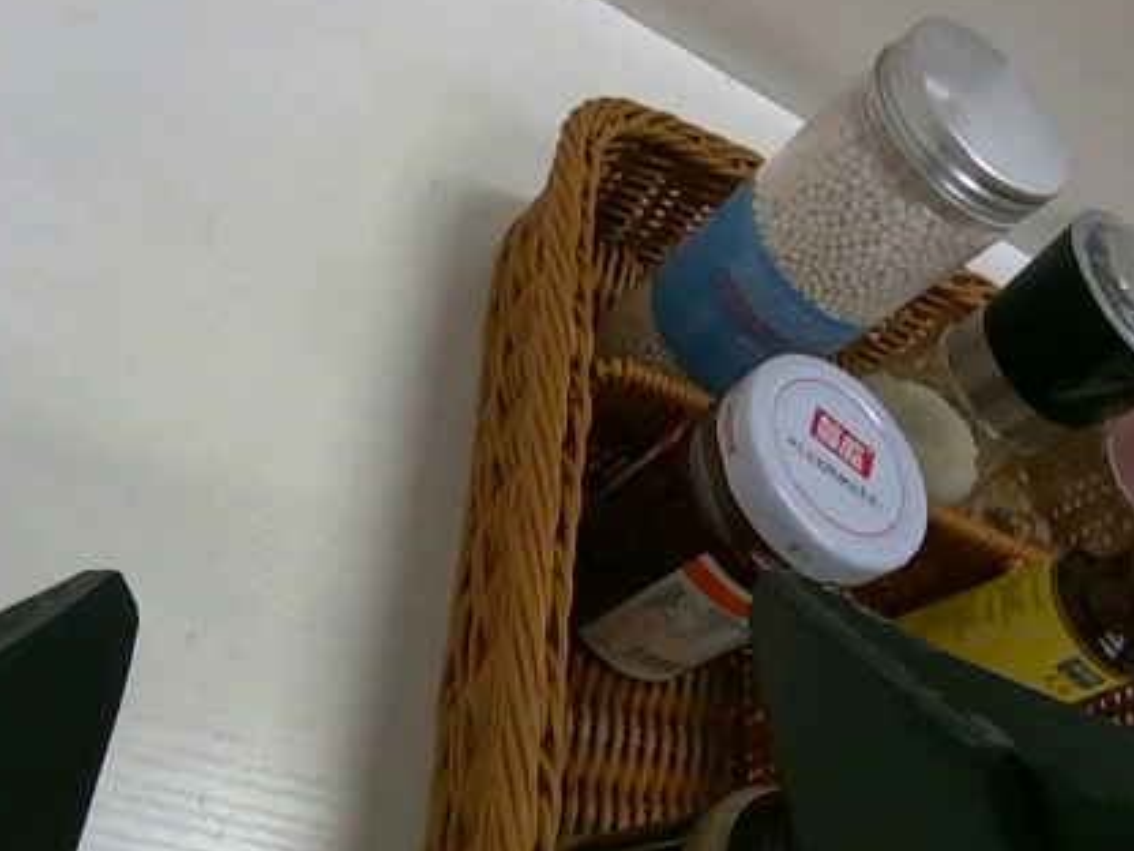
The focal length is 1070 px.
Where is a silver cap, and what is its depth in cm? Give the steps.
Position in the image: (966, 121)
Edges: (902, 35), (1034, 212)
Size in pixels = √((1034 − 902)² + (212 − 35)²) = 221 px
Physical size ≈ 5.6 cm
Depth = focal length × physical size ÷ size in pixels = 1070 × 5.6 ÷ 221 = 27.1 cm
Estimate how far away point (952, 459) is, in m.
0.355
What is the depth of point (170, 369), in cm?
30.8
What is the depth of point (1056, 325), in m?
0.310
